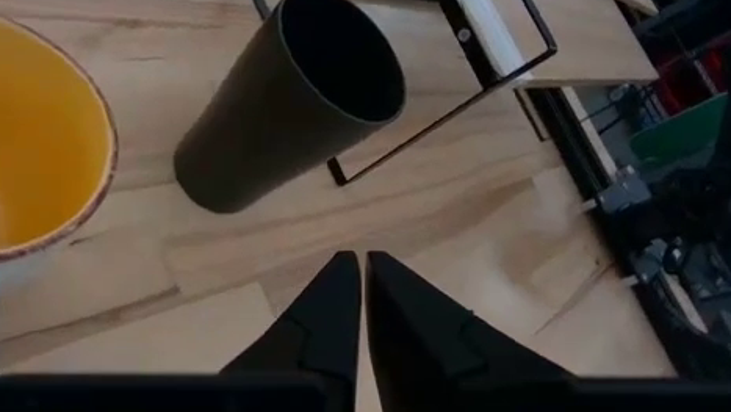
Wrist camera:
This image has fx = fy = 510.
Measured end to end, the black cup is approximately 0.138 m.
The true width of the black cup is 0.066 m.
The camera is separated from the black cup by 0.214 m.
